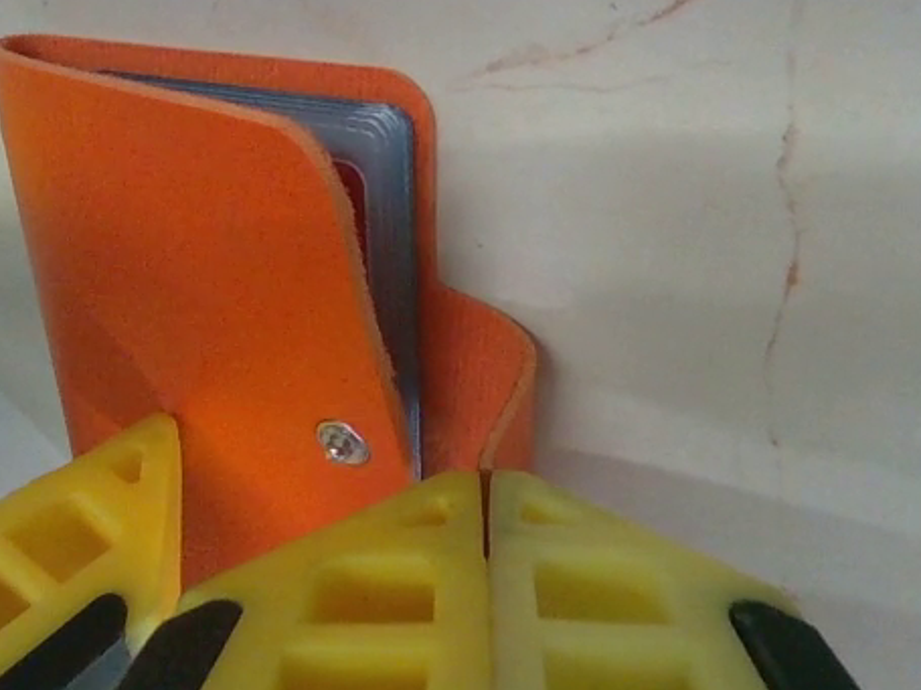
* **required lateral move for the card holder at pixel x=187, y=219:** Left
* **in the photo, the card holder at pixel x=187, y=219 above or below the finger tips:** Above
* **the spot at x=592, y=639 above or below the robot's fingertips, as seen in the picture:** Below
